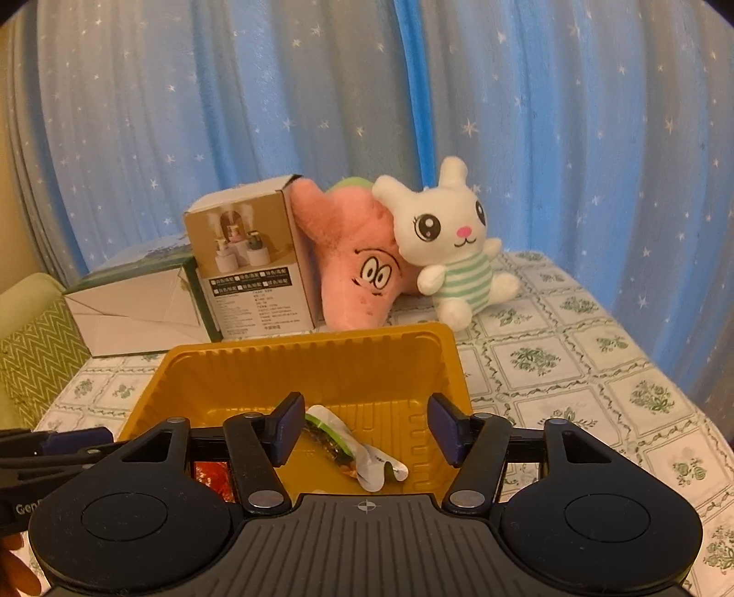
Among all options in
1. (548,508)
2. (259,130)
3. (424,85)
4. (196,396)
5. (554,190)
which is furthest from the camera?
(259,130)

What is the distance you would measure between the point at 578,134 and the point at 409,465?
23.74 inches

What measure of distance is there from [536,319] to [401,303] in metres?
0.17

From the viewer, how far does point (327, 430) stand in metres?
0.25

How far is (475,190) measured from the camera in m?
0.52

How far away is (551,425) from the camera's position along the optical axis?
0.08 metres

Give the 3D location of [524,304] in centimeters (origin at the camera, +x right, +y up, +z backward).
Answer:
(20.5, 1.7, -41.2)

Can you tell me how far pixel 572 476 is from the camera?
57 mm

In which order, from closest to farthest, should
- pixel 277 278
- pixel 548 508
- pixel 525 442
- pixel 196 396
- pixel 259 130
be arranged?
1. pixel 548 508
2. pixel 525 442
3. pixel 196 396
4. pixel 277 278
5. pixel 259 130

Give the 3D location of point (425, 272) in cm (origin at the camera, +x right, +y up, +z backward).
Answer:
(6.6, 5.0, -37.3)

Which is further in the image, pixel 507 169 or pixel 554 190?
pixel 554 190

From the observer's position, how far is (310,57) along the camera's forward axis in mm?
487

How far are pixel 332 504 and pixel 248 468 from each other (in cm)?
2.2

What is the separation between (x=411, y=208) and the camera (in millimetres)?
355

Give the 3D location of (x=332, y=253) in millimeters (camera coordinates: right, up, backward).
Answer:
(-39, 77, -406)

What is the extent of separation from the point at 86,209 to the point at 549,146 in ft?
4.28

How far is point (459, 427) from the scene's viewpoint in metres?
0.10

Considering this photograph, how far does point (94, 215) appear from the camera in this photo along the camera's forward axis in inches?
33.05

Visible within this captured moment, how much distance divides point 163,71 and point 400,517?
887mm

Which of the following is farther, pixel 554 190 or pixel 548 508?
pixel 554 190

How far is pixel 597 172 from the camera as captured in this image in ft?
1.59

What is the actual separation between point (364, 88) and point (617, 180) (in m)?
0.49

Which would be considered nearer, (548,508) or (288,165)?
(548,508)
